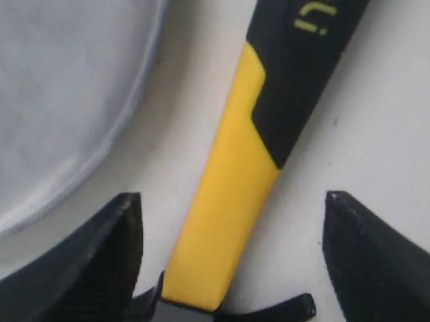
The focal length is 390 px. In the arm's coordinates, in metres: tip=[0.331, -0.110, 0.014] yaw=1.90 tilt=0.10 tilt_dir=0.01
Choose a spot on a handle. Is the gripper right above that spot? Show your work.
Handle: at (232, 174)
Spot straight below the gripper: (236, 183)
Gap right in the picture ≈ -0.002 m
Gap up in the picture ≈ 0.004 m
Picture right, in the arm's axes = (cos(yaw), sin(yaw)) = (cos(1.90), sin(1.90)) = (-0.323, 0.946)
Picture up, in the arm's axes = (-sin(yaw), cos(yaw)) = (-0.946, -0.323)
Move = gap right * picture right + gap up * picture up = -0.002 * (-0.323, 0.946) + 0.004 * (-0.946, -0.323) = (-0.003, -0.003) m
Goal = tip + move = (0.331, -0.110) + (-0.003, -0.003) = (0.328, -0.113) m
Distance to move = sqrt((-0.003)^2 + (-0.003)^2) = 0.004 m
Lined up (within 0.02 m)? 0.004 < 0.02, so yes
